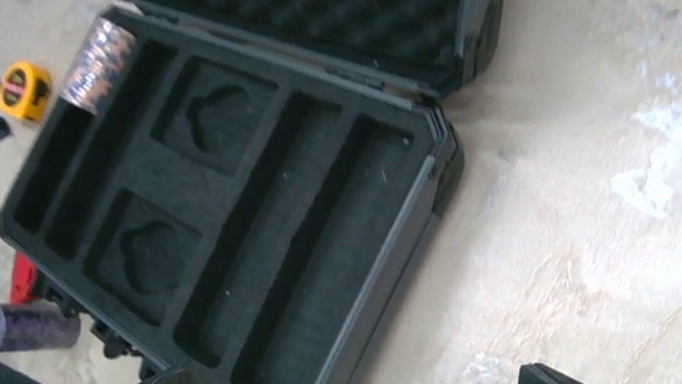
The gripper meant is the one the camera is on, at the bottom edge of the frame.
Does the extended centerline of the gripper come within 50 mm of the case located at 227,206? No.
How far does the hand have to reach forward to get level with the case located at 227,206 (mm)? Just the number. 196
